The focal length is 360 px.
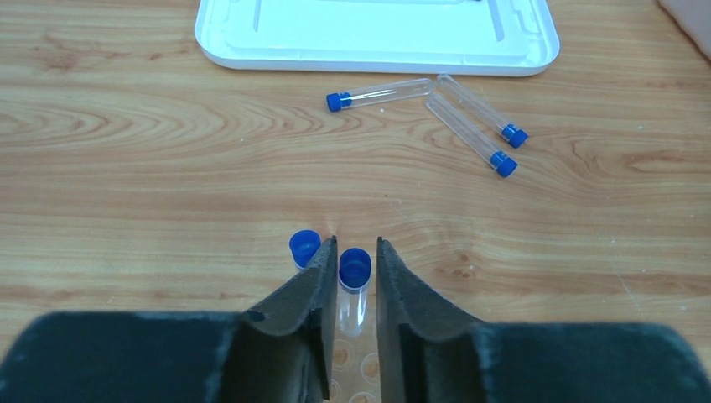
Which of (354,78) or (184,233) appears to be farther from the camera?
(354,78)

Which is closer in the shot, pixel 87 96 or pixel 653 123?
pixel 87 96

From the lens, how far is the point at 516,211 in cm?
25.3

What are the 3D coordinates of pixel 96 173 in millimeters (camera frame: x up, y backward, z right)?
(22, -246, -182)

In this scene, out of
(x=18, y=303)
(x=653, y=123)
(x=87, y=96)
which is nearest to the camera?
(x=18, y=303)

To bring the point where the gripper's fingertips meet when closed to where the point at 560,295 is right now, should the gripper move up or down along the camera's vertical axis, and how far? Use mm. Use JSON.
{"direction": "down", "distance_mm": 40}

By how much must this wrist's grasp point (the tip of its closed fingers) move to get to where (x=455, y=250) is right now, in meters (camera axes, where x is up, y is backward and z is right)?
(-0.013, -0.090, 0.063)

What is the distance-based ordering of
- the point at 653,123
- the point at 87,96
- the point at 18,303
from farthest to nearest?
the point at 653,123
the point at 87,96
the point at 18,303

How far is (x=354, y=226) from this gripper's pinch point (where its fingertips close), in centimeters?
9.2

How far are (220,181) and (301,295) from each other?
0.184m

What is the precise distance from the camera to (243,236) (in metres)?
0.235

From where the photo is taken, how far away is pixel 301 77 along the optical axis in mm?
289

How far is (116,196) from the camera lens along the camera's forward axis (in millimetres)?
240

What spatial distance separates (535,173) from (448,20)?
158 mm

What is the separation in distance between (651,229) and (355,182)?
0.698 feet

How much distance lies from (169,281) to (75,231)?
0.239ft

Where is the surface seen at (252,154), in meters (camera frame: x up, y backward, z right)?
(0.036, -0.259, -0.078)

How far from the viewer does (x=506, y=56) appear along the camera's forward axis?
299 millimetres

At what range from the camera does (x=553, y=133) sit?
283 mm

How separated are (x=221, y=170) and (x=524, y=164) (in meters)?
0.220

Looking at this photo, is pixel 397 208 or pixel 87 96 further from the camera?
pixel 87 96

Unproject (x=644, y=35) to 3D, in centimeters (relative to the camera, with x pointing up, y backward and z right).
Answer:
(15.8, -33.4, 26.3)

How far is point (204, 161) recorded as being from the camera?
0.254 metres

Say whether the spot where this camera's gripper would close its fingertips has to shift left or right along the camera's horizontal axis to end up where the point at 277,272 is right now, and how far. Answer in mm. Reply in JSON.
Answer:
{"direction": "left", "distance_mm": 52}

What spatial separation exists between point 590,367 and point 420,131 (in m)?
0.255

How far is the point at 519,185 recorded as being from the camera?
262mm

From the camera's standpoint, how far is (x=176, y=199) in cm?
24.2
